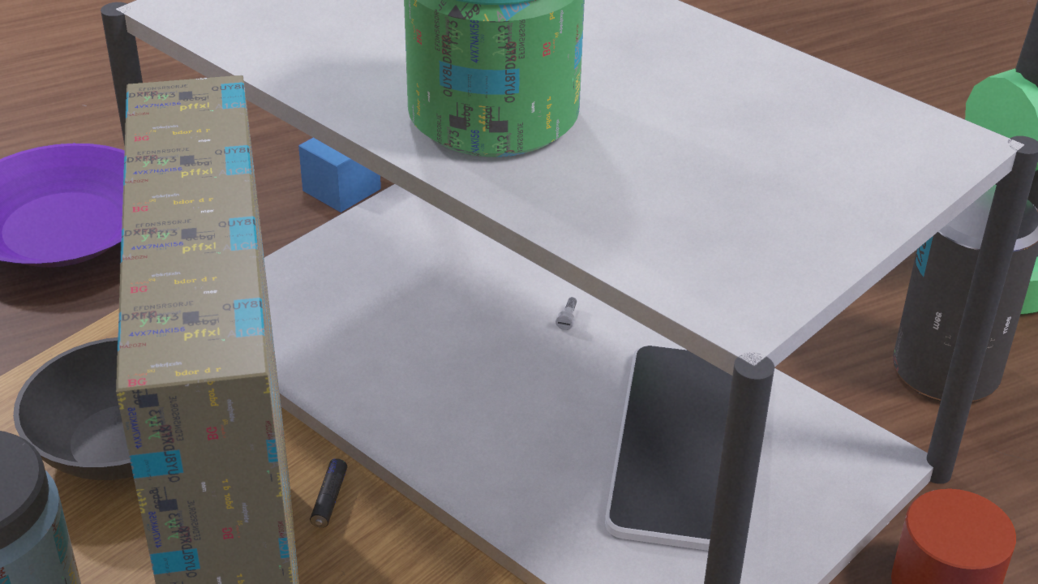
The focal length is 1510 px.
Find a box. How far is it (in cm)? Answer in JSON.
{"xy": [200, 341], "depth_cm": 53.6}
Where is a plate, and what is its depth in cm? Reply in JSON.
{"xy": [60, 203], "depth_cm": 105.3}
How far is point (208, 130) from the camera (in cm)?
64.5
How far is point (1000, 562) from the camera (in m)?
0.753
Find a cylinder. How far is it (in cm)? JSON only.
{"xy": [954, 540], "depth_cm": 76.3}
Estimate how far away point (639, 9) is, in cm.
82.6
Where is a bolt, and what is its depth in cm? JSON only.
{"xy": [567, 315], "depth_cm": 93.5}
